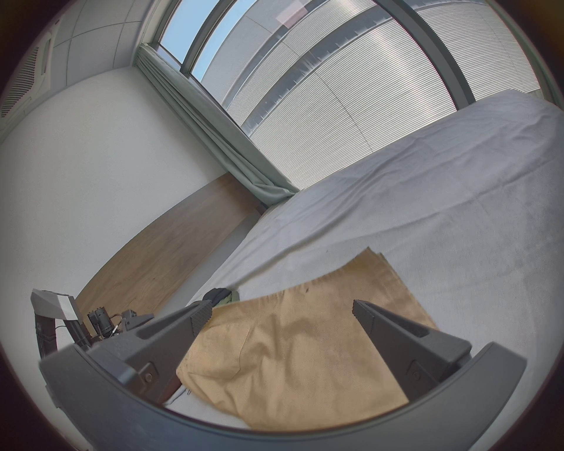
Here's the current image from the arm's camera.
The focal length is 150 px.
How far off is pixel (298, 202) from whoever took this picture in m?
0.862 m
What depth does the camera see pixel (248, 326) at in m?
0.272 m
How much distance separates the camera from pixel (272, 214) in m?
1.071 m
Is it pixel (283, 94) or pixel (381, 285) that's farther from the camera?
pixel (283, 94)
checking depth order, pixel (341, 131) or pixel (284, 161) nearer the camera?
pixel (341, 131)
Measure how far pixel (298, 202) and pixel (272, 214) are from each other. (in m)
0.267 m
